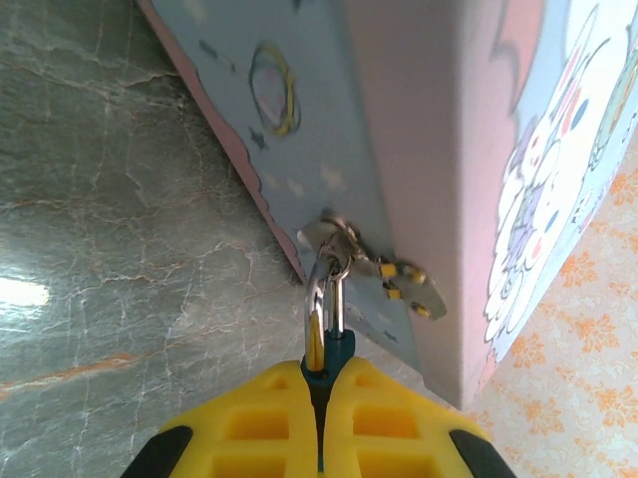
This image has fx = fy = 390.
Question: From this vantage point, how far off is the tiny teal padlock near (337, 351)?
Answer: 9.2 cm

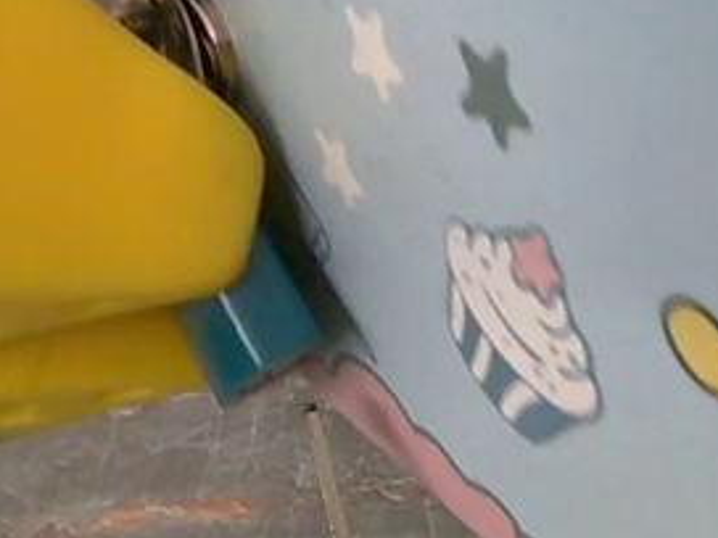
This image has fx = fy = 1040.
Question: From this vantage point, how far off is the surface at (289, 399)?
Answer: 23.4 cm

